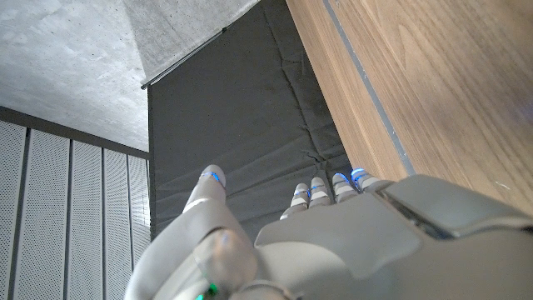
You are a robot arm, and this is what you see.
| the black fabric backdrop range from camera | 769 millimeters. |
